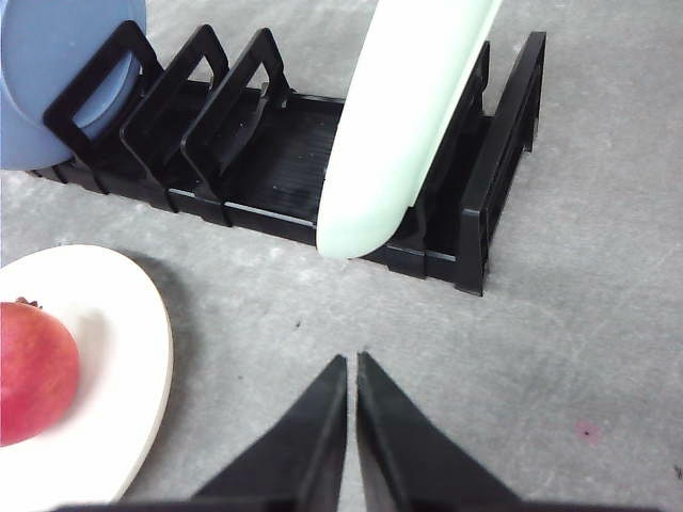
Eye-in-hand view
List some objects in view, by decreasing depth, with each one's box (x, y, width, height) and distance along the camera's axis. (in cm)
1. black dish rack: [31, 21, 514, 274], 33.6 cm
2. white plate: [0, 245, 173, 267], 32.0 cm
3. blue plate: [0, 0, 146, 170], 30.2 cm
4. red pomegranate: [0, 299, 79, 147], 25.6 cm
5. white plate: [317, 0, 186, 258], 14.3 cm

